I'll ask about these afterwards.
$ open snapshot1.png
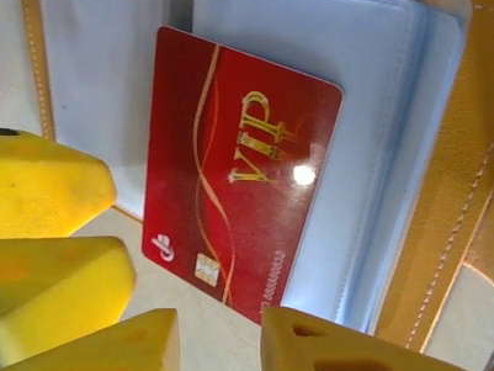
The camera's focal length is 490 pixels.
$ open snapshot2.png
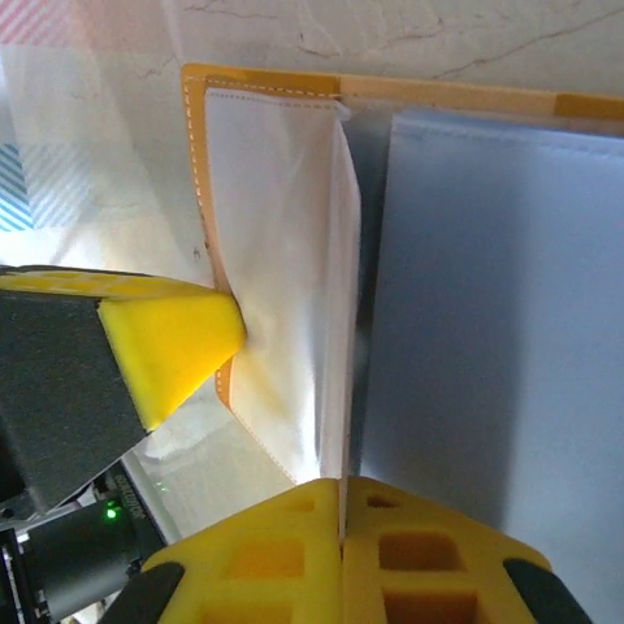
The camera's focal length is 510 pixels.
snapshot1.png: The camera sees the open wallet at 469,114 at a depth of 4 inches.
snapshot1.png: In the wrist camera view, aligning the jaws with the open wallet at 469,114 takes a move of 2 inches right and 1 inch up.
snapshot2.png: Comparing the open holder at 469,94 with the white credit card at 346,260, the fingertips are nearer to the white credit card.
